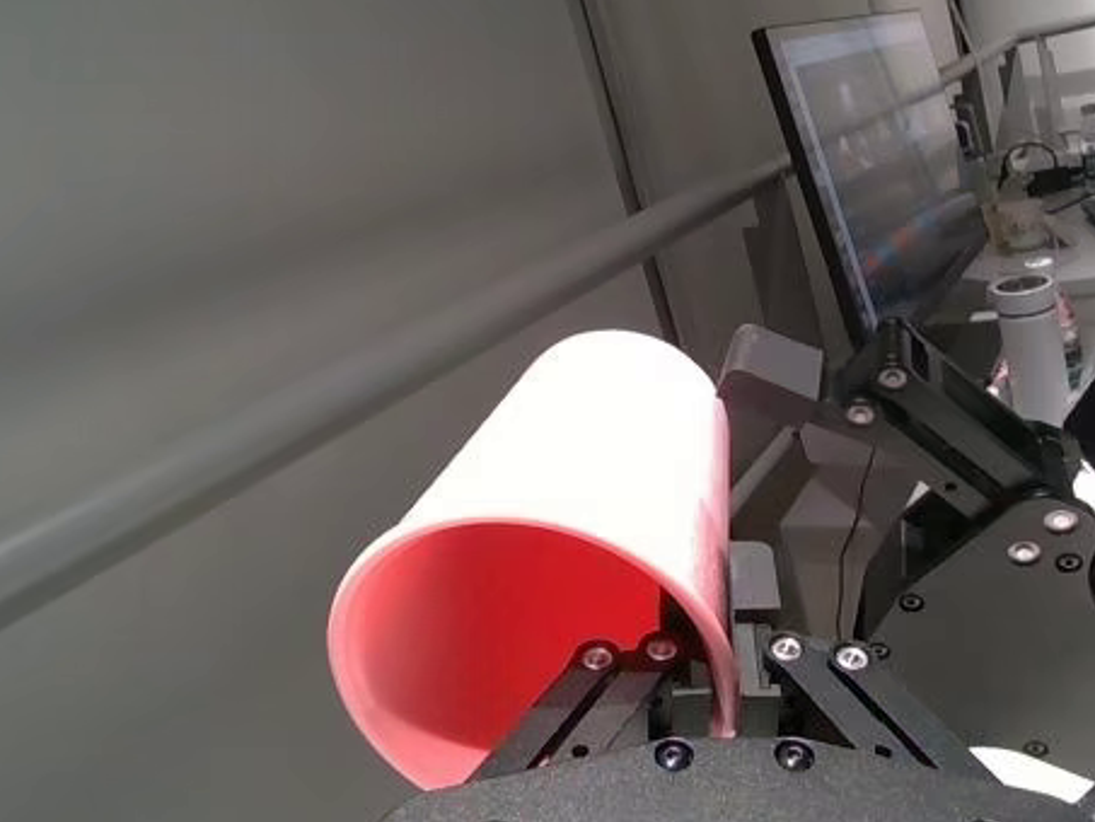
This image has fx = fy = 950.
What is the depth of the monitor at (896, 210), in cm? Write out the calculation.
Physical span ≈ 36.8 cm
Endpoints: (834, 20), (930, 314)
Span in the image = √((930 − 834)² + (314 − 20)²) = 309 px
Distance = focal length × physical span ÷ span in the image = 950 × 36.8 ÷ 309 = 113.1 cm
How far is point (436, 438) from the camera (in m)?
0.974
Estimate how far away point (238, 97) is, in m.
0.820
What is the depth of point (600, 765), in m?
0.104
